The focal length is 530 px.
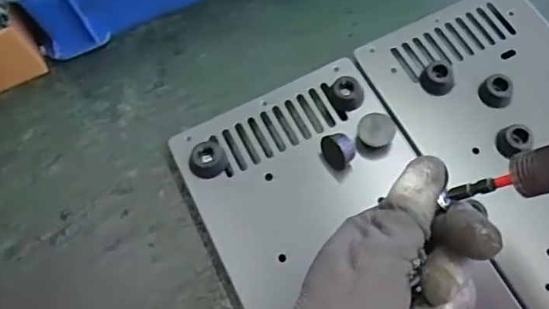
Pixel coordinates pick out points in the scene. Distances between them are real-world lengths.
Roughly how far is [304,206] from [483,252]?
0.154 metres

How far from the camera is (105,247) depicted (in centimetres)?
37.1

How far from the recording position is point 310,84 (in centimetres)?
39.2

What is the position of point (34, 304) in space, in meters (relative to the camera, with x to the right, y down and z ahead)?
(-0.155, 0.097, 0.363)

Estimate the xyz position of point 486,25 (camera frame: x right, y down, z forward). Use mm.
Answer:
(167, -101, 403)

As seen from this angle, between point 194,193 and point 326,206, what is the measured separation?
3.53 inches

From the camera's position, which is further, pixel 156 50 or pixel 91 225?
pixel 156 50

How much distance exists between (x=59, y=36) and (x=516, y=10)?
0.354m

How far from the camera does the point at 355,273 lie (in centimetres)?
22.5

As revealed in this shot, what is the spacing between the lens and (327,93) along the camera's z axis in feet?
1.258

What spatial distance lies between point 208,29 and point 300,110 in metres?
0.114

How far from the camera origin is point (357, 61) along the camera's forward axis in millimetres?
397

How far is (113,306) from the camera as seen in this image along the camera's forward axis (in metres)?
0.355

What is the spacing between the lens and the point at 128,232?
37.3cm

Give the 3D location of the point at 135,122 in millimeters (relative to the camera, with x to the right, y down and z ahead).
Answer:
(-104, -24, 408)

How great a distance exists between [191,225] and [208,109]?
9.1 centimetres

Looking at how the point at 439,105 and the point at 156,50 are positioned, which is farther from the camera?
the point at 156,50

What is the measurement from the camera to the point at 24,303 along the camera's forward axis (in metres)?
0.363

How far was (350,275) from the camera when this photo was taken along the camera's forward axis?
0.226 metres

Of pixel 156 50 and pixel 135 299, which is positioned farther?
pixel 156 50

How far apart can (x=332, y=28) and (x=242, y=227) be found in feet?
0.598
